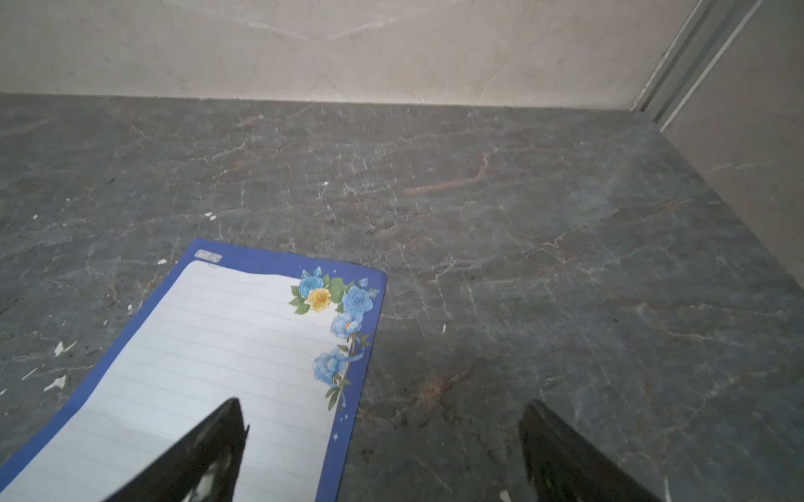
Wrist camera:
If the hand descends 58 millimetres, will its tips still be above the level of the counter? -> Yes
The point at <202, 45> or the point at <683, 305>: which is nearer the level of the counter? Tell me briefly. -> The point at <683, 305> is lower.
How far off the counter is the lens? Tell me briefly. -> The camera is at 182 millimetres.
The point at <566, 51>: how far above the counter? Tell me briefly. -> Its height is 48 millimetres.
